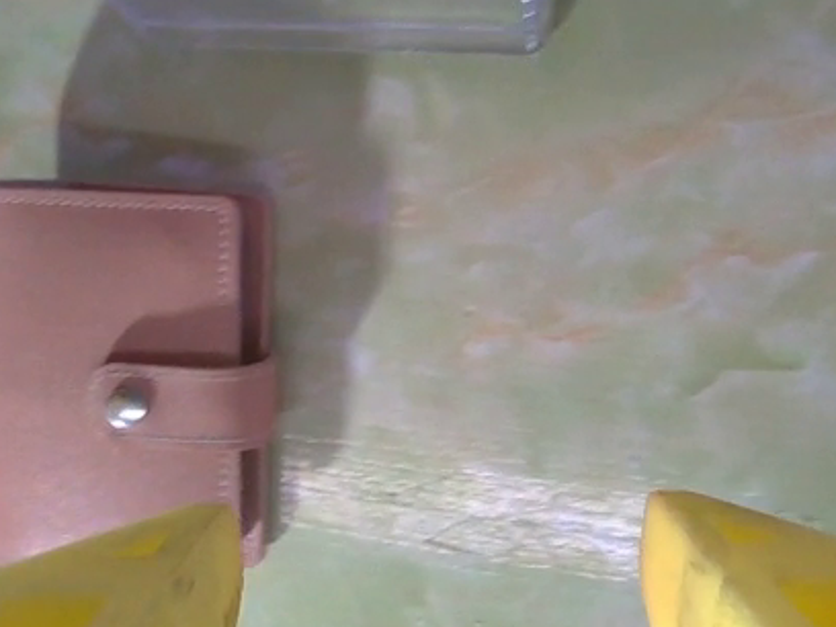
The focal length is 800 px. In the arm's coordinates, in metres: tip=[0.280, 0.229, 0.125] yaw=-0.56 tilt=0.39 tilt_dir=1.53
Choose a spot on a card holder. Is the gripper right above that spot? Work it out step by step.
Card holder: pixel (130, 386)
Where the gripper would land: (525, 326)
Offset right in the picture ≈ -0.095 m
Offset up in the picture ≈ -0.011 m
Picture right, in the arm's axes = (cos(yaw), sin(yaw)) = (cos(-0.56), sin(-0.56)) = (0.847, -0.531)
Picture up, in the arm's axes = (-sin(yaw), cos(yaw)) = (0.531, 0.847)
Move = offset right × picture right + offset up × picture up = -0.095 × (0.847, -0.531) + (-0.011) × (0.531, 0.847) = (-0.086, 0.041) m
Target = tip + move = (0.280, 0.229) + (-0.086, 0.041) = (0.194, 0.270) m
Length of the move = √((-0.086)² + 0.041²) = 0.095 m
Lined up (within 0.02 m)? 0.095 ≥ 0.02, so no
